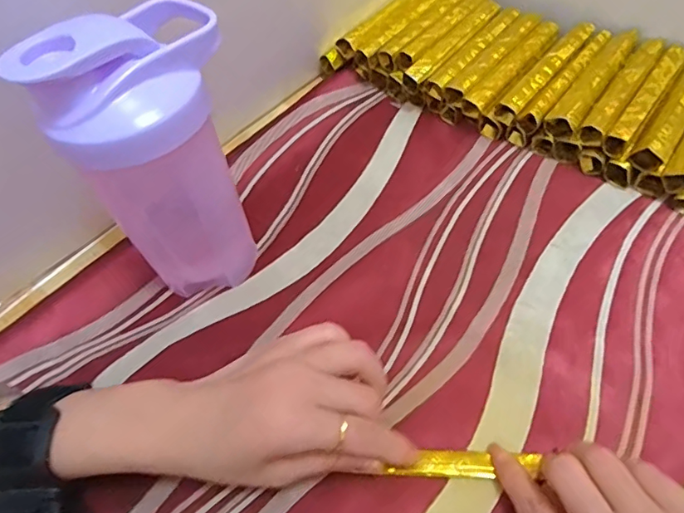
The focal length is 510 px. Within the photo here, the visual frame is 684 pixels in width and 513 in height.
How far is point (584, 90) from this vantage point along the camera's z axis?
0.400 metres

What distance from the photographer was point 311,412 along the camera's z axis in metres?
0.246

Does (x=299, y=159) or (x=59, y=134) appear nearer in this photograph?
(x=59, y=134)

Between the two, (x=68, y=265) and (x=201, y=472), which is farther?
(x=68, y=265)

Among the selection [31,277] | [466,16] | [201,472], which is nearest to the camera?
[201,472]

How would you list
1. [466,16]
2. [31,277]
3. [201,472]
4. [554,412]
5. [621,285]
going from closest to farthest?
[201,472], [554,412], [621,285], [31,277], [466,16]

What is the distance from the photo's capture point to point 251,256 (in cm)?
37.4

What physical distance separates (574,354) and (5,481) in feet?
1.060

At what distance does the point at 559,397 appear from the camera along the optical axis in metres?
0.296

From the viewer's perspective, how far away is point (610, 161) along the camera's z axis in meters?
0.382

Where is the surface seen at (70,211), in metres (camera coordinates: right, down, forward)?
(-0.202, -0.033, 0.397)

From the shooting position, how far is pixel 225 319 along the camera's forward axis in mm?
362

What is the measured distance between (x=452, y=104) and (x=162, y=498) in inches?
14.48

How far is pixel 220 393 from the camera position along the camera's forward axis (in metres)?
0.264

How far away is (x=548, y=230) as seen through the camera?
37.2 centimetres

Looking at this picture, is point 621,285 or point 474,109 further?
point 474,109

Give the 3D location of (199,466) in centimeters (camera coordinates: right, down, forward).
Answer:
(-7.0, 10.4, 25.3)

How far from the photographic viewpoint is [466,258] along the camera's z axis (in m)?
0.365

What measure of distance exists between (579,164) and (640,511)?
0.276 meters

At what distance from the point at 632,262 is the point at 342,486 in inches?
9.75

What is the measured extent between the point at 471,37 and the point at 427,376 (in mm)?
323

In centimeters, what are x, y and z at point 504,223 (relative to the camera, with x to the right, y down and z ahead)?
(12.5, -2.5, 38.3)

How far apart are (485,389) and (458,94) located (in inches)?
9.99
